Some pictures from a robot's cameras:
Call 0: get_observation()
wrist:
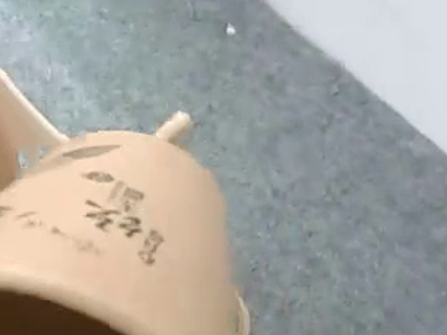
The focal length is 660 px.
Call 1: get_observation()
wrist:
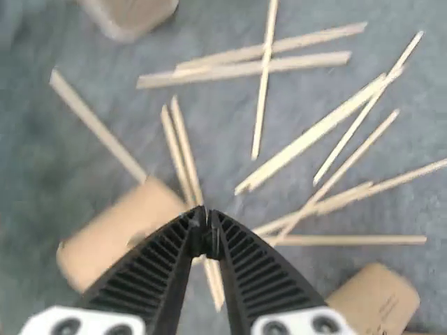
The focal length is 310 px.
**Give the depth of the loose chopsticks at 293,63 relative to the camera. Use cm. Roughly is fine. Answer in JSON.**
{"value_cm": 31}

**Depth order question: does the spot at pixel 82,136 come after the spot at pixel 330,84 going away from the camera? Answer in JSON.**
{"value": false}

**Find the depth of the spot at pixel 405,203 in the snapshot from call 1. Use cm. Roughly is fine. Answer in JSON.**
{"value_cm": 33}

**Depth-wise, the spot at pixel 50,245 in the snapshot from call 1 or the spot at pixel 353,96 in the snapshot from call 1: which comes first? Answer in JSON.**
{"value": "spot at pixel 50,245 in the snapshot from call 1"}

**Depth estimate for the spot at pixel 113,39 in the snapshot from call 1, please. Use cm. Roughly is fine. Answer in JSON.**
{"value_cm": 28}

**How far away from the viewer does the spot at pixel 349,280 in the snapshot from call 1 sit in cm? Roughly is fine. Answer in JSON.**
{"value_cm": 31}

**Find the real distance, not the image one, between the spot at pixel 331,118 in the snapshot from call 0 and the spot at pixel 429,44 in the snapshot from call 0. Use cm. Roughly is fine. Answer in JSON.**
{"value_cm": 8}

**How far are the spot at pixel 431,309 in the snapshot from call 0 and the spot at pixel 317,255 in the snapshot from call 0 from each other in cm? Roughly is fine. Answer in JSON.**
{"value_cm": 7}

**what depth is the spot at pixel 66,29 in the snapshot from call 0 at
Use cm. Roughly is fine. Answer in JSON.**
{"value_cm": 52}

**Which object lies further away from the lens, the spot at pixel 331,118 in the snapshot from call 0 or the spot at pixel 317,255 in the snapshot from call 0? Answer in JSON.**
{"value": "spot at pixel 331,118 in the snapshot from call 0"}

